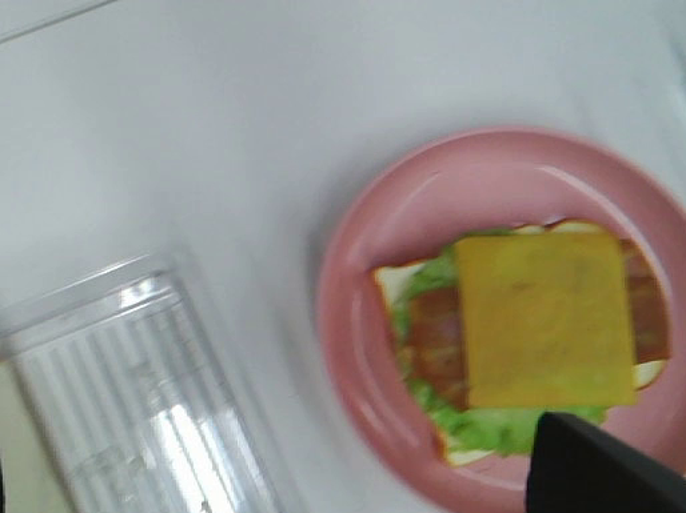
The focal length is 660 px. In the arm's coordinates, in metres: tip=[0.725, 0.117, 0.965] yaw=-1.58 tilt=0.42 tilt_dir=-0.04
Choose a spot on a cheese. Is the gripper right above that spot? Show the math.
Cheese: at (547, 319)
Going straight down, the gripper lands at: (249, 372)
Error right in the picture: about 0.143 m
Error up in the picture: about 0.031 m
Picture right, in the arm's axes = (cos(yaw), sin(yaw)) = (cos(-1.58), sin(-1.58)) = (-0.009, -1.000)
Picture up, in the arm's axes = (-sin(yaw), cos(yaw)) = (1.000, -0.009)
Move = error right * picture right + error up * picture up = 0.143 * (-0.009, -1.000) + 0.031 * (1.000, -0.009) = (0.030, -0.143) m
Target = tip + move = (0.725, 0.117) + (0.030, -0.143) = (0.755, -0.026) m
Distance to move = sqrt(0.030^2 + (-0.143)^2) = 0.146 m
Lined up (within 0.02 m)? 0.146 >= 0.02, so no
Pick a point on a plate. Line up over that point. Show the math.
Plate: at (473, 180)
Going straight down, the gripper lands at: (249, 372)
Error right in the picture: about 0.118 m
Error up in the picture: about 0.106 m
Picture right, in the arm's axes = (cos(yaw), sin(yaw)) = (cos(-1.58), sin(-1.58)) = (-0.009, -1.000)
Picture up, in the arm's axes = (-sin(yaw), cos(yaw)) = (1.000, -0.009)
Move = error right * picture right + error up * picture up = 0.118 * (-0.009, -1.000) + 0.106 * (1.000, -0.009) = (0.105, -0.119) m
Target = tip + move = (0.725, 0.117) + (0.105, -0.119) = (0.830, -0.002) m
Distance to move = sqrt(0.105^2 + (-0.119)^2) = 0.159 m
Lined up before the move (within 0.02 m)? 0.159 >= 0.02, so no
